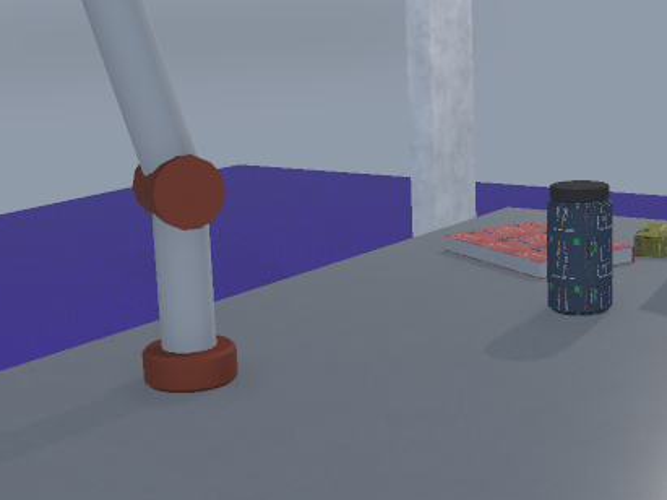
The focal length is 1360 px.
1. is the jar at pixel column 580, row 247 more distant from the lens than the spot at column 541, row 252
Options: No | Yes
No
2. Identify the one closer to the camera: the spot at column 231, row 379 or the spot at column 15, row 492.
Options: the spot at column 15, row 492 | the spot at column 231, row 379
the spot at column 15, row 492
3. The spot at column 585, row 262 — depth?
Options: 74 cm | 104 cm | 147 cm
147 cm
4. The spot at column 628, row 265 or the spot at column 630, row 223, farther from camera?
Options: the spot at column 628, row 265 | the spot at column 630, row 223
the spot at column 630, row 223
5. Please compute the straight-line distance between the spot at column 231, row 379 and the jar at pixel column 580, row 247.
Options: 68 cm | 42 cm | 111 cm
42 cm
